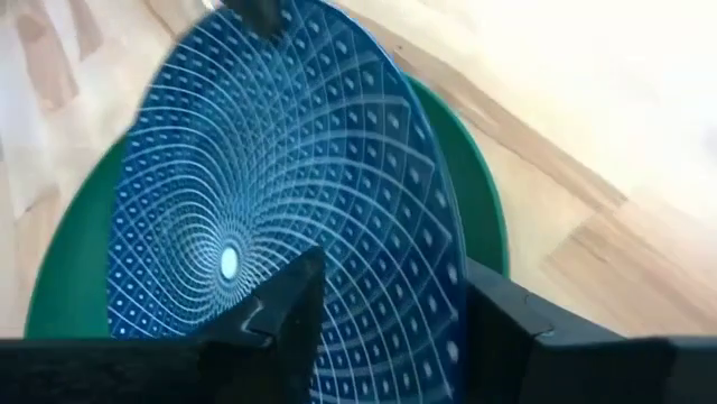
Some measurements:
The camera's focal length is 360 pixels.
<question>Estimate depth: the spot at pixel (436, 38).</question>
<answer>0.247 m</answer>
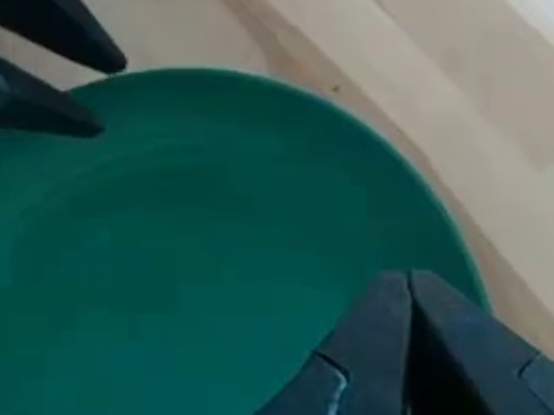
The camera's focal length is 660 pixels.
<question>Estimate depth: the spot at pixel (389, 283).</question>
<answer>0.099 m</answer>
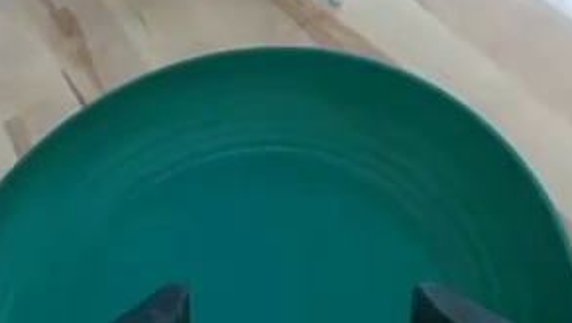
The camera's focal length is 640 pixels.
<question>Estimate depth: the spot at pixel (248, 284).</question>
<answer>0.264 m</answer>
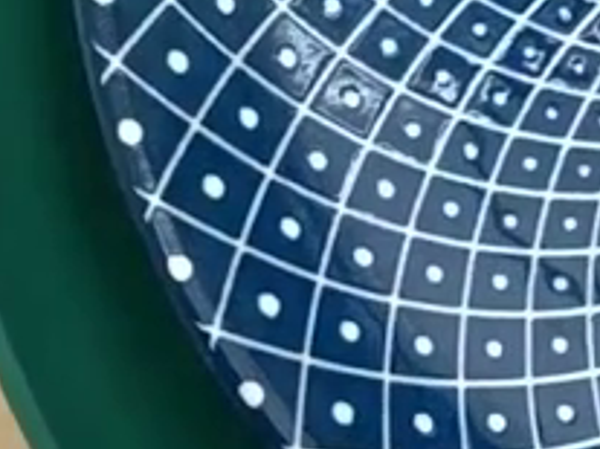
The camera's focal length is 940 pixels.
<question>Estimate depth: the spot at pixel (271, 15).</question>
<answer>0.125 m</answer>
